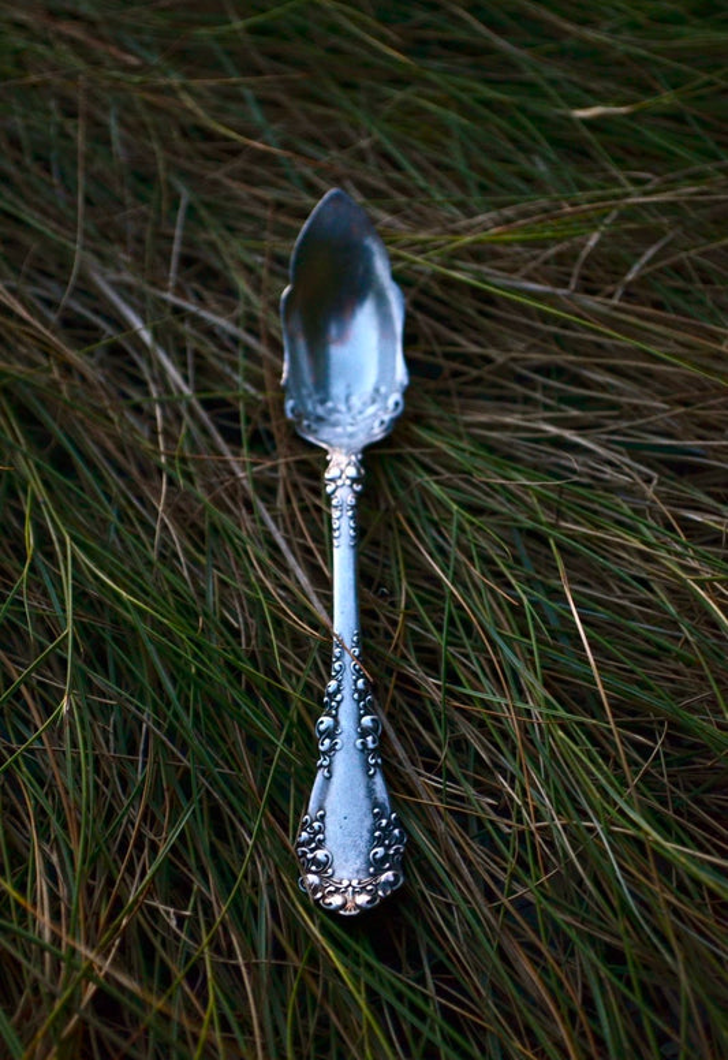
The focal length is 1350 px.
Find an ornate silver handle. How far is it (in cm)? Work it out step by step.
Pixel: (350, 745)
Opposite edges: (342, 450), (350, 913)
Size in the image = √((350 − 342)² + (913 − 450)²) = 463 px
Physical size ≈ 9.5 cm
Depth = focal length × physical size ÷ size in the image = 1350 × 9.5 ÷ 463 = 27.7 cm
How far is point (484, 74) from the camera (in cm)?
39.0
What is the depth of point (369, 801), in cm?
27.7
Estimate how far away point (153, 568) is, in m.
0.315
